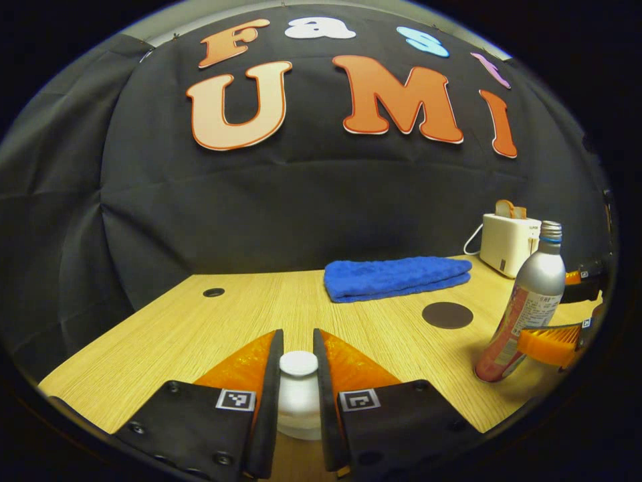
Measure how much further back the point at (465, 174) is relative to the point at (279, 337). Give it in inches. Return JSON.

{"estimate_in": 13.9}

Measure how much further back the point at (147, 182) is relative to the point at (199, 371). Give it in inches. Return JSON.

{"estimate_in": 10.2}

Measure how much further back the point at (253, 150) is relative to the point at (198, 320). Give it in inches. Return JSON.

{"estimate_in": 6.3}

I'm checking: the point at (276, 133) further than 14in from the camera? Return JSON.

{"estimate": true}

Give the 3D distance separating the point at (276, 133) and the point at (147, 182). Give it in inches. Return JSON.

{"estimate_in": 15.9}

